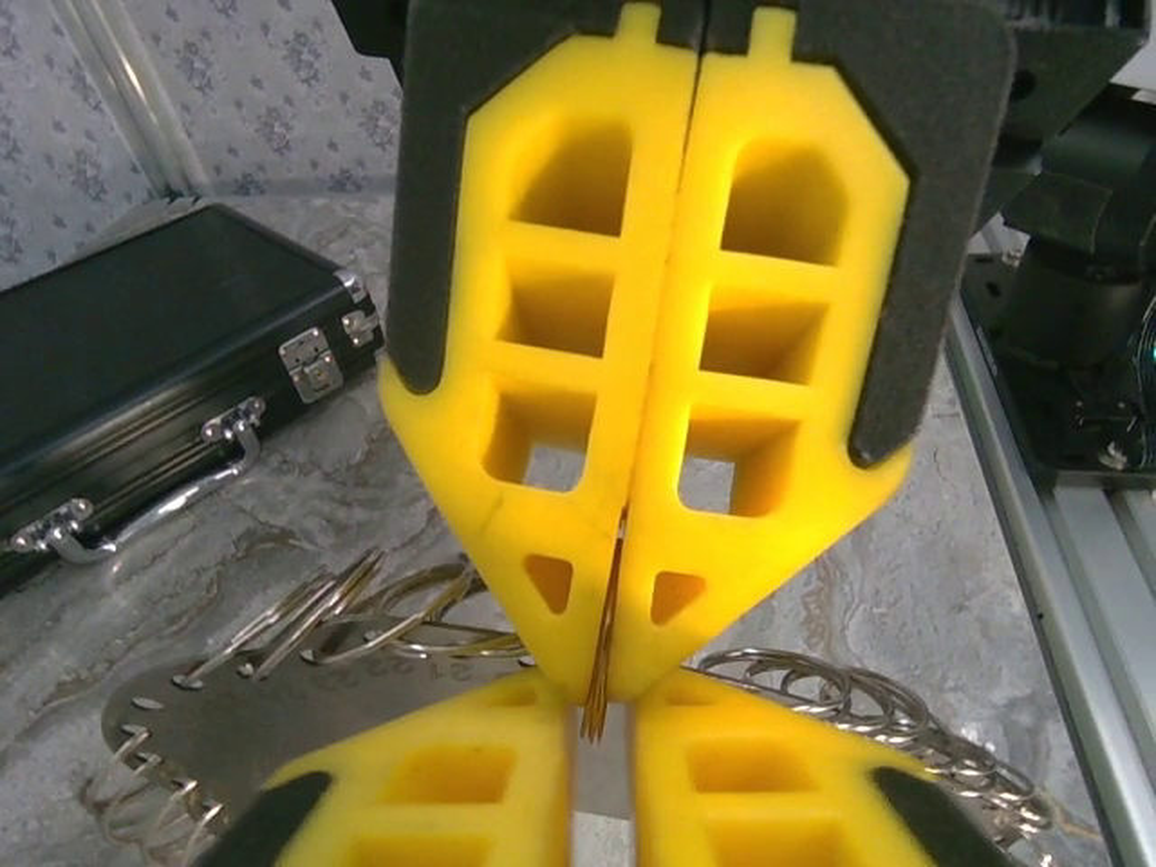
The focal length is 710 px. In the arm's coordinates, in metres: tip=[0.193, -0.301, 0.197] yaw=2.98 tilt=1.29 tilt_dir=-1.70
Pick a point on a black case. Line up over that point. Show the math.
Black case: at (154, 356)
Where the gripper would land: (596, 701)
Error right in the image ≈ -0.247 m
Error up in the image ≈ 0.257 m
Image right, in the arm's axes = (cos(yaw), sin(yaw)) = (cos(2.98), sin(2.98)) = (-0.987, 0.161)
Image up, in the arm's axes = (-sin(yaw), cos(yaw)) = (-0.161, -0.987)
Move = error right * image right + error up * image up = -0.247 * (-0.987, 0.161) + 0.257 * (-0.161, -0.987) = (0.202, -0.293) m
Target = tip + move = (0.193, -0.301) + (0.202, -0.293) = (0.395, -0.594) m
Distance to move = sqrt(0.202^2 + (-0.293)^2) = 0.356 m
Already lined up (within 0.02 m)? 0.356 >= 0.02, so no
